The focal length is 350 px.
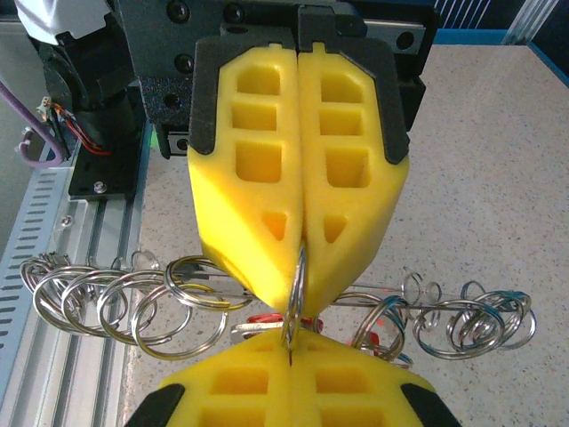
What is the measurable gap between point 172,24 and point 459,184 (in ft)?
1.435

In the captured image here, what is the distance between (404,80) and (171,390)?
4.90 inches

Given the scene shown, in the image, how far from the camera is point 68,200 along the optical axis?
38.8 centimetres

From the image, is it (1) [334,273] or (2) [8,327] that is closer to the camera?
(1) [334,273]

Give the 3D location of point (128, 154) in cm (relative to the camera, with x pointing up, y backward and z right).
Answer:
(7.6, -42.0, -19.1)

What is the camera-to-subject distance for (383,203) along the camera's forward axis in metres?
0.076

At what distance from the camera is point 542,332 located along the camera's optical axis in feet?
1.135

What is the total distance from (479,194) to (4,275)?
0.542m

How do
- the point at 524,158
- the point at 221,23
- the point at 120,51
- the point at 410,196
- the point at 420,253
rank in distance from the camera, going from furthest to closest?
the point at 524,158 > the point at 410,196 > the point at 420,253 > the point at 120,51 > the point at 221,23

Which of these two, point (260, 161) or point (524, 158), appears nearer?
point (260, 161)

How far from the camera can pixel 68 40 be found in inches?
11.87

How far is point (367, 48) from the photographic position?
3.67 inches

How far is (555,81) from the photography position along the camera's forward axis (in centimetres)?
62.5

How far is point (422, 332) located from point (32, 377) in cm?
34.6

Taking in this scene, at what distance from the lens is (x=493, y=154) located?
1.621 ft

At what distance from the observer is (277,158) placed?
7.9 cm

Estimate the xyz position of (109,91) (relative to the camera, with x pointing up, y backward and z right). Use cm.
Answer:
(12.7, -34.9, -17.8)

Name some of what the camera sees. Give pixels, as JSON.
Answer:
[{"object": "keys", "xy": [384, 313]}]
